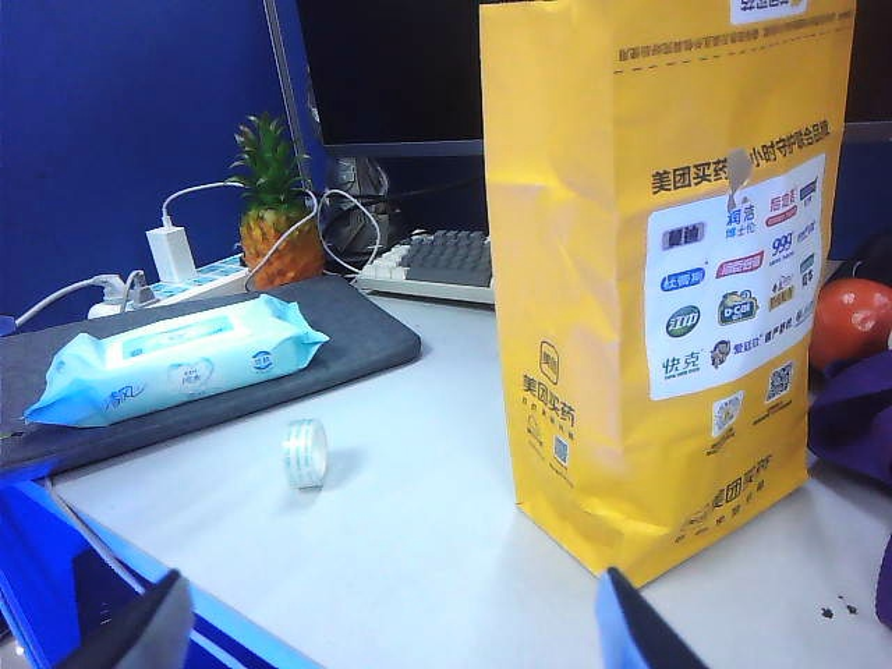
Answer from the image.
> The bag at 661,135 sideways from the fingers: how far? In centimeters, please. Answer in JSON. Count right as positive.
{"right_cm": 8.1}
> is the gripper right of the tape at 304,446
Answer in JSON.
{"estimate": true}
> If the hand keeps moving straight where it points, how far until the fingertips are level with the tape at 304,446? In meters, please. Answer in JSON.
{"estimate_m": 0.262}
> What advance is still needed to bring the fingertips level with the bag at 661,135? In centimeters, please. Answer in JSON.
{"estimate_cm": 17.7}
